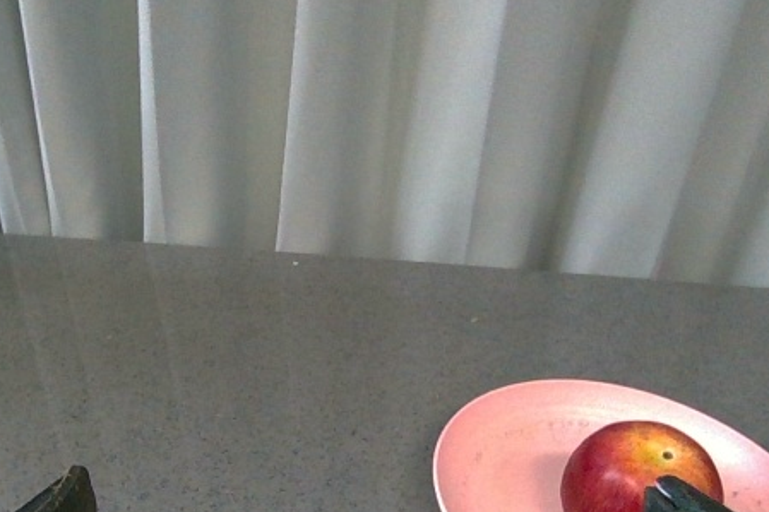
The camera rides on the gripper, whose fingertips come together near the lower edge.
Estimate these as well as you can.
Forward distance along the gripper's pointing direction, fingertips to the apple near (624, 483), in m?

0.197

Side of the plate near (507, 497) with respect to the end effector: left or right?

right

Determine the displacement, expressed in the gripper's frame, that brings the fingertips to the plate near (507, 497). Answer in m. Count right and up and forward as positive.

(+0.122, -0.224, +0.249)

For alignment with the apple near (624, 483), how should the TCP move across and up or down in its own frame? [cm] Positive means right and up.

(+16.2, -16.9)

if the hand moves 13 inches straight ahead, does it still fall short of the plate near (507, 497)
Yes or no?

No.

